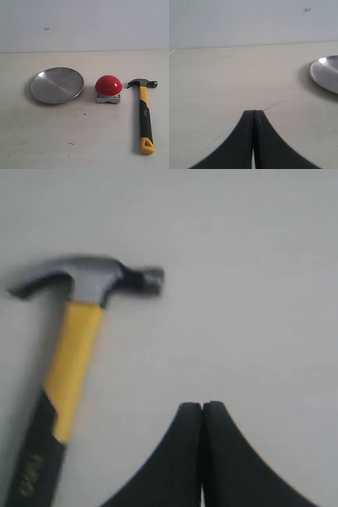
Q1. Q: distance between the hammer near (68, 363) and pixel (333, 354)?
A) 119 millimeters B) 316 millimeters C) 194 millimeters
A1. C) 194 millimeters

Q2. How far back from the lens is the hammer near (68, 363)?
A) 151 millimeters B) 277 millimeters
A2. B) 277 millimeters

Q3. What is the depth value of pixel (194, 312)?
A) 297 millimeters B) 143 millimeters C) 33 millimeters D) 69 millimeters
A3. A) 297 millimeters

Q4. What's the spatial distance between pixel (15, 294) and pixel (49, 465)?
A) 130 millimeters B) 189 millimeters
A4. A) 130 millimeters

